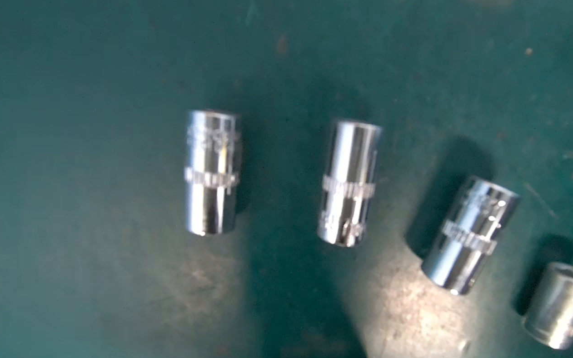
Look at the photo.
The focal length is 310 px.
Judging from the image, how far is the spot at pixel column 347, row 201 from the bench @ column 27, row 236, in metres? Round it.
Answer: 0.08
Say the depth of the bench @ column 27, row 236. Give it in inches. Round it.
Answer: 3
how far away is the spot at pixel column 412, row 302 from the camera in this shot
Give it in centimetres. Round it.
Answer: 8
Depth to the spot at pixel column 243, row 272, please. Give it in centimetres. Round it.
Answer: 8
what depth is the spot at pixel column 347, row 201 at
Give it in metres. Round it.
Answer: 0.07
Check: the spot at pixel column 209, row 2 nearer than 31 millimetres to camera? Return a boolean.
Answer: false
